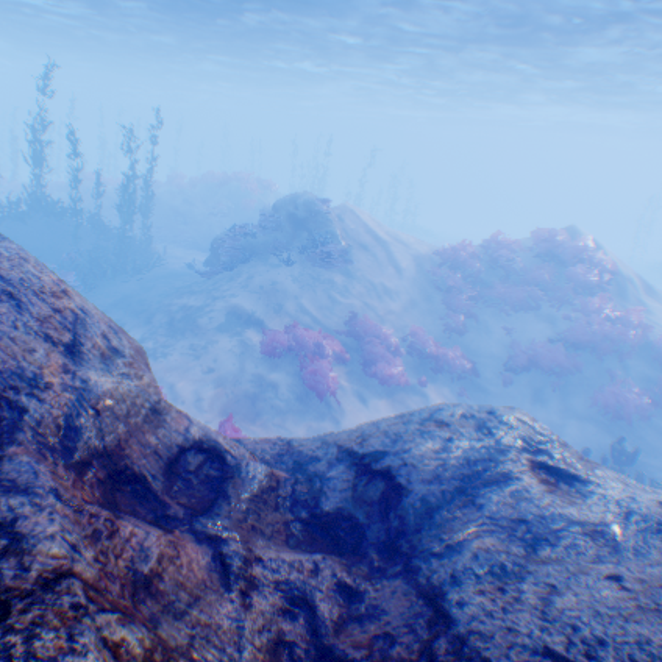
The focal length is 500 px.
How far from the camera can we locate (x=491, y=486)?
5.72 meters

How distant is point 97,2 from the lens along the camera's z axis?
2338 cm

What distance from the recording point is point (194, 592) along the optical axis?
380 centimetres

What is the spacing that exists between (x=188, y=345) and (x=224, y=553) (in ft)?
38.0

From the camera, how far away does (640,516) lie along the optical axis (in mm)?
5862

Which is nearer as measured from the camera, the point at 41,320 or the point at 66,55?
the point at 41,320

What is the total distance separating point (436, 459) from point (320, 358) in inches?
358

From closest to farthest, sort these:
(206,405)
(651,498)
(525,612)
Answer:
(525,612), (651,498), (206,405)

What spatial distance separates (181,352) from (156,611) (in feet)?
39.1

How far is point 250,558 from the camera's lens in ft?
14.1

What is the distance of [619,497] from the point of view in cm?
606

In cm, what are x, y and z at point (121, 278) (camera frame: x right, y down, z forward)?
(-954, -239, 2141)

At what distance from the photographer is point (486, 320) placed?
19089 mm

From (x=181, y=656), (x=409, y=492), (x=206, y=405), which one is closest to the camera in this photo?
(x=181, y=656)

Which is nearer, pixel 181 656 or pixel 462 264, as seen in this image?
pixel 181 656

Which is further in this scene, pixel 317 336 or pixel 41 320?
pixel 317 336

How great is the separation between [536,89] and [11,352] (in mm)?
41006

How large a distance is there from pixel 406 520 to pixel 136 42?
3906cm

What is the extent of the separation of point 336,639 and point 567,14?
76.3 ft

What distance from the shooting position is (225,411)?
1278 cm

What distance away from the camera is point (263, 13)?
2290 cm

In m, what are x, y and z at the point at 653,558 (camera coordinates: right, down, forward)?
(2.86, 2.02, 5.17)

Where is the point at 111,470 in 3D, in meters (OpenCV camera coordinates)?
(-1.94, 1.21, 4.30)
